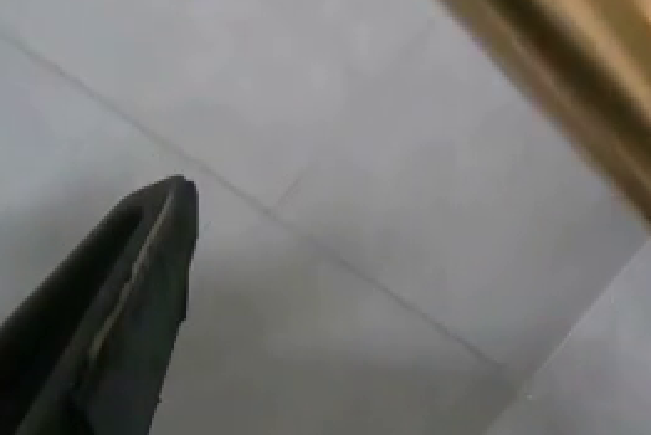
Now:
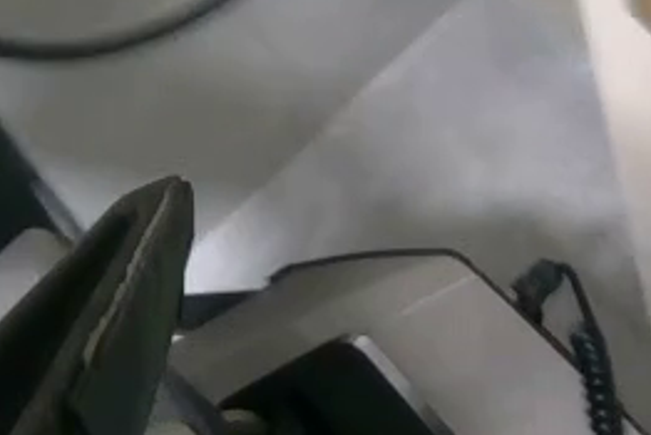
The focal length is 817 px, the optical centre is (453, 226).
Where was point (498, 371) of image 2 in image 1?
out of view
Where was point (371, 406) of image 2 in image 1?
out of view
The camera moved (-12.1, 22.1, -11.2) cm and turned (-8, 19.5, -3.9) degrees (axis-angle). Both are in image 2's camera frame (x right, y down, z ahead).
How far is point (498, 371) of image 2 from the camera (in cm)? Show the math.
In image 1: out of view, so can't triangulate
Estimated depth: about 57.2 cm
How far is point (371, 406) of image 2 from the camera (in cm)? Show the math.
In image 1: out of view, so can't triangulate
Estimated depth: about 56.9 cm
